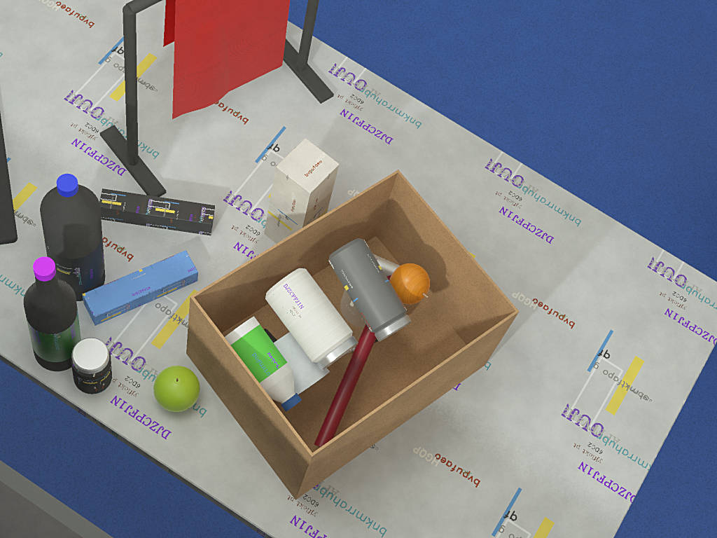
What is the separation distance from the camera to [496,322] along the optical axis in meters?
1.972

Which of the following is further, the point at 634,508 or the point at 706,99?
the point at 706,99

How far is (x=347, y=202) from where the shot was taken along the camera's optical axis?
194.2 cm

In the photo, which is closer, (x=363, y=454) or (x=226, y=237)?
(x=363, y=454)

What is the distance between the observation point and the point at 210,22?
1.929 m

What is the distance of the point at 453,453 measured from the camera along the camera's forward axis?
201.8 centimetres

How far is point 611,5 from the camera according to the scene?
358.9 cm

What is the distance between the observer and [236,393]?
1.901 meters

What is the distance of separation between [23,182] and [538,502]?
3.332 feet

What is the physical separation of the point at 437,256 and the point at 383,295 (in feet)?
0.551

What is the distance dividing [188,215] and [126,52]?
331 mm

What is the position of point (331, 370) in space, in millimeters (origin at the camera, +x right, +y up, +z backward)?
(-44, -167, -2047)

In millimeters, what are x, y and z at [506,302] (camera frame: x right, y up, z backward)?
(228, -52, -1912)

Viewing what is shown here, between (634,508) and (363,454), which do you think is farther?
(634,508)

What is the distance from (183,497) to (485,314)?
1.070m

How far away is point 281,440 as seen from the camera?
6.023 ft

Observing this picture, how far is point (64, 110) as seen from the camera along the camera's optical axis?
2.194 m
